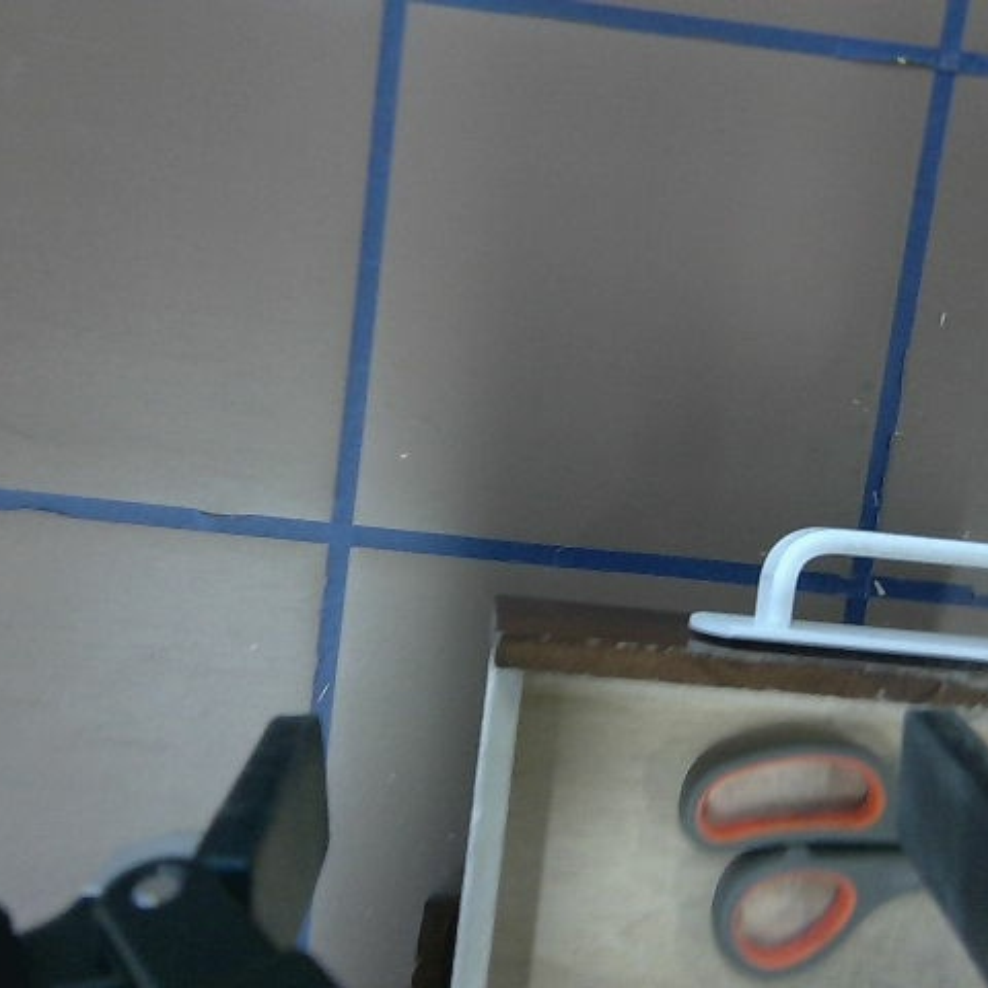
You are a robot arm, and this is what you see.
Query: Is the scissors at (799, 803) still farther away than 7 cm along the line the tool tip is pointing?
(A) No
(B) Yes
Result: (B)
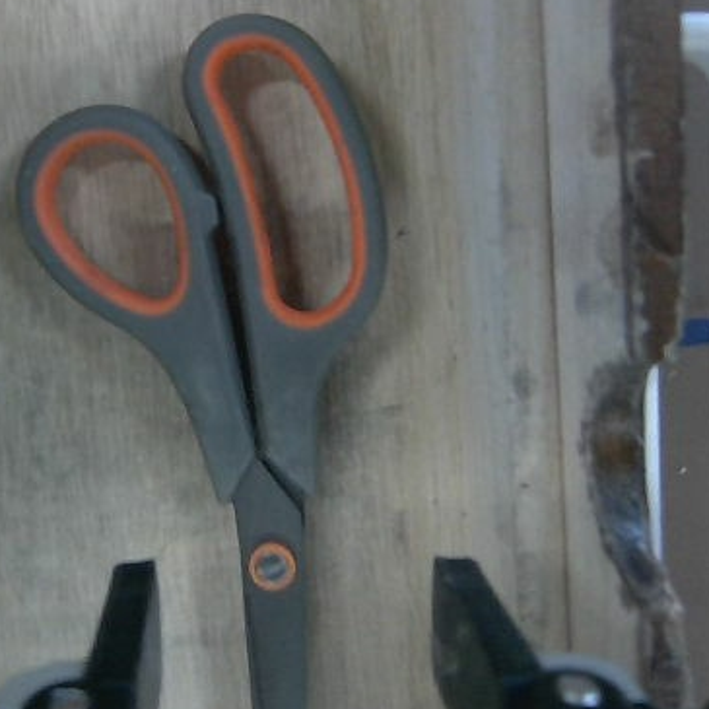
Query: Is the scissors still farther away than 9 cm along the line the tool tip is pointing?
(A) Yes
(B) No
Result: (B)
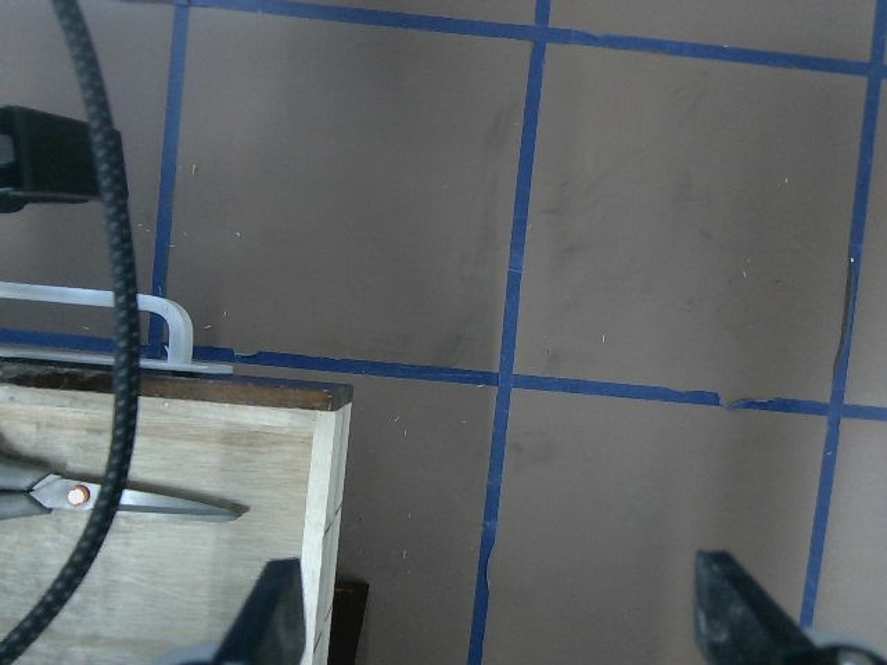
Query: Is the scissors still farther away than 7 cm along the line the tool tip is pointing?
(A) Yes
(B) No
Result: (A)
